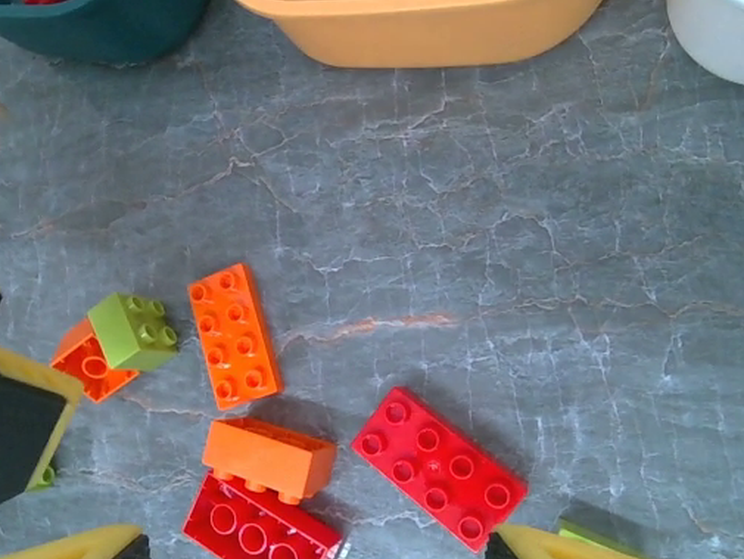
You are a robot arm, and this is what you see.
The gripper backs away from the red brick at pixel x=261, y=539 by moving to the right.
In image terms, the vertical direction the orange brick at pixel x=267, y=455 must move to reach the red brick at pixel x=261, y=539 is down.
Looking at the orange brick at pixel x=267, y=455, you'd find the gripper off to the right in this shot.
